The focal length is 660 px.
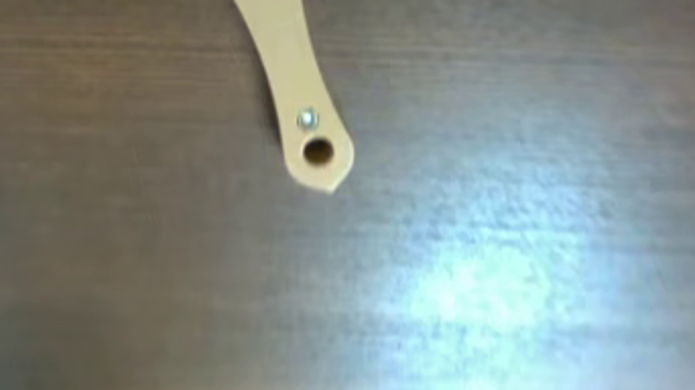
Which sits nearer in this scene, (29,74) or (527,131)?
(29,74)

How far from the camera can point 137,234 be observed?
0.835 ft

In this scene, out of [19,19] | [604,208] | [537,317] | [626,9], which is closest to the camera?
[19,19]

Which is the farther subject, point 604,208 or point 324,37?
point 604,208

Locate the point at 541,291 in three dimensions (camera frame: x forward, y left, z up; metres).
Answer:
(0.293, -0.081, -0.041)

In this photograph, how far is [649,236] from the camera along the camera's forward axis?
0.944 feet

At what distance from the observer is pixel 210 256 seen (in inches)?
10.38

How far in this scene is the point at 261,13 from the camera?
0.689 feet

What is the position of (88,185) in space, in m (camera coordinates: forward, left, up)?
(0.242, 0.100, 0.004)

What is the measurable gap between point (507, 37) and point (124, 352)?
0.20m

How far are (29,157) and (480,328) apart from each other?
201 mm

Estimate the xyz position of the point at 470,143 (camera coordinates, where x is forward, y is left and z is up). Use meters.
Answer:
(0.257, -0.045, 0.019)

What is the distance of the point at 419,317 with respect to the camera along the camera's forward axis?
291 mm

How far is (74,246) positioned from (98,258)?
1.1 centimetres

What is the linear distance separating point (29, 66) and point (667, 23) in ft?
0.73

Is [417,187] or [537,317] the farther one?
[537,317]

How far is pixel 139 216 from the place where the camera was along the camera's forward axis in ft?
0.82

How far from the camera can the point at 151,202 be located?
24.9 cm

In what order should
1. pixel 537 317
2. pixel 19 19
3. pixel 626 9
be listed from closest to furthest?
pixel 19 19 → pixel 626 9 → pixel 537 317

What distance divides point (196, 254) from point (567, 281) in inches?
6.16

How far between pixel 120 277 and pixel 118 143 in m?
0.06

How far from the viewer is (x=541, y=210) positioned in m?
0.28

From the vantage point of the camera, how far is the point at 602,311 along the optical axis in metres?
0.30
